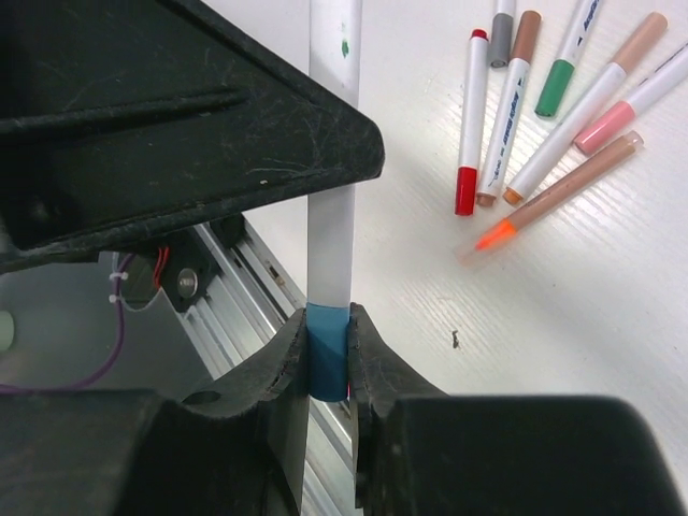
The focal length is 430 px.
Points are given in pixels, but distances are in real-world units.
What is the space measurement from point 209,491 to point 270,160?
6.6cm

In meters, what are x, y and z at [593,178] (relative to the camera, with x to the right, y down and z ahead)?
(0.139, -0.046, 0.237)

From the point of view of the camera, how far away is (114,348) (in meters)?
0.490

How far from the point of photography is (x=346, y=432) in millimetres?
322

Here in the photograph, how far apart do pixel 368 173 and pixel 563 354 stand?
0.202 metres

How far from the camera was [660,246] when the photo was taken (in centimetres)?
22.2

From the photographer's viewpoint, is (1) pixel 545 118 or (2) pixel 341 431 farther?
(2) pixel 341 431

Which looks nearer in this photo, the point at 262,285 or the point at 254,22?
the point at 262,285

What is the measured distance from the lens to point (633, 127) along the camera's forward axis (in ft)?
0.758

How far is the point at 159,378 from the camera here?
0.449 m

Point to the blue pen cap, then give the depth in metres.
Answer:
[325,360], 0.121 metres

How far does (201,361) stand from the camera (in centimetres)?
41.5

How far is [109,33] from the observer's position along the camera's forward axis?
0.078 metres

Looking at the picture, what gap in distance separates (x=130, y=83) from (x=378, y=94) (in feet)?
0.880

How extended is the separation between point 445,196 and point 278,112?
21.6 cm

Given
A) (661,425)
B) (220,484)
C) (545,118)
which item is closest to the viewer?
(220,484)

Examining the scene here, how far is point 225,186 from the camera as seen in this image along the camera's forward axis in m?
0.090

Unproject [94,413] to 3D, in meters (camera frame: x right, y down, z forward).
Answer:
(-0.020, 0.012, 0.034)
